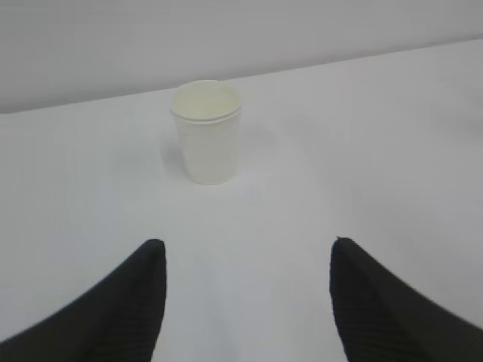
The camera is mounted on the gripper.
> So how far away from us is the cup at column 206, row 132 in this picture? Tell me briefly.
That's 12.8 inches.
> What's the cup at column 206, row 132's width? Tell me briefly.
Just about 2.2 inches.
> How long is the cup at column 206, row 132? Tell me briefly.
It measures roughly 4.1 inches.
